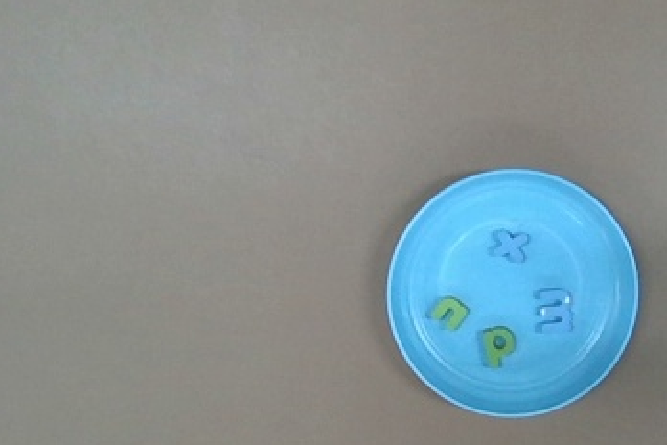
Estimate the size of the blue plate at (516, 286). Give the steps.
Actual size ≈ 20.1 cm
Opposite edges: (425, 381), (601, 204)
Size in the image = √((601 - 425)² + (381 - 204)²) = 250 px
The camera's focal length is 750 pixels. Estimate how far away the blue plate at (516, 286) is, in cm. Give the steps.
Distance from the camera = focal length × actual size / size in the image = 750 × 20.1 / 250 = 60.3 cm
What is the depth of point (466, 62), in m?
0.600
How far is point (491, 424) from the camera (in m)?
0.631
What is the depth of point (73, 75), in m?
0.596
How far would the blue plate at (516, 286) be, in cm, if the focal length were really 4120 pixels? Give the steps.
Distance from the camera = focal length × actual size / size in the image = 4120 × 20.1 / 250 = 331.2 cm
